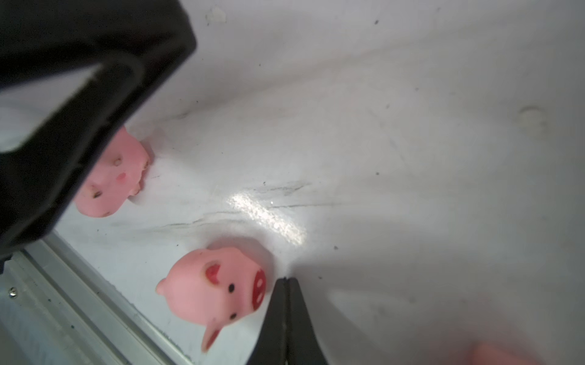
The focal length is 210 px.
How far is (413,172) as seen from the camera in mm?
80

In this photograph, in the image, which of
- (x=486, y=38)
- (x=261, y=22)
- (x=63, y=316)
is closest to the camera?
(x=486, y=38)

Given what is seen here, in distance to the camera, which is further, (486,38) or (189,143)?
(189,143)

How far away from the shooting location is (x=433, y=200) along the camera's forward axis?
78 mm

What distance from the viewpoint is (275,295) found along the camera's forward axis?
80mm

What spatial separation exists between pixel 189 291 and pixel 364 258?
0.250 feet

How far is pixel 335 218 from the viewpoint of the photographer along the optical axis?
0.298 feet

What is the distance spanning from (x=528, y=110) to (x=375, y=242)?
6.6 centimetres

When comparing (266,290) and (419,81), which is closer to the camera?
(419,81)

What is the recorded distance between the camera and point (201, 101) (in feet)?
0.364

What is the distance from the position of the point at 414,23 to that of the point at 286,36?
0.051 meters

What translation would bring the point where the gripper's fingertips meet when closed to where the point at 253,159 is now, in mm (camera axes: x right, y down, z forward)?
(-15, -56, 8)

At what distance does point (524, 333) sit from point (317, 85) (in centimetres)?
11.4

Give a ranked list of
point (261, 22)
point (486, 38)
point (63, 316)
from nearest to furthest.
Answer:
1. point (486, 38)
2. point (261, 22)
3. point (63, 316)

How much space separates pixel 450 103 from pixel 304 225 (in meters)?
0.073

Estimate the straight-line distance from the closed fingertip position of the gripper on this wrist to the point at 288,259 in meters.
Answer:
0.012

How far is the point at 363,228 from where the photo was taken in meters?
0.087

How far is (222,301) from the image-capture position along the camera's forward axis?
3.28 inches

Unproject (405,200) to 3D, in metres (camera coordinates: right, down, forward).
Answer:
(0.048, 0.011, 0.081)

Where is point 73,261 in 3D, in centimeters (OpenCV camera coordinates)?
(-16.9, 6.7, 16.3)

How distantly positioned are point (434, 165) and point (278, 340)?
78mm

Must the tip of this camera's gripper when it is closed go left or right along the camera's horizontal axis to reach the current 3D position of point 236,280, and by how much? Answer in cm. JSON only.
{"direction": "left", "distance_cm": 2.0}

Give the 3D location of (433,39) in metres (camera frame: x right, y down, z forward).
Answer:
(0.055, -0.046, 0.075)

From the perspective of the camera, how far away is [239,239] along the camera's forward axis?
10.8cm

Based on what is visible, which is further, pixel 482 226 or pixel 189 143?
pixel 189 143

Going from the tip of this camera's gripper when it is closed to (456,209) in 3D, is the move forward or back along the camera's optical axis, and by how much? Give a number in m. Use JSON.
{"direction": "back", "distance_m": 0.019}

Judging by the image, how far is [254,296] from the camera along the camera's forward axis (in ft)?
0.305
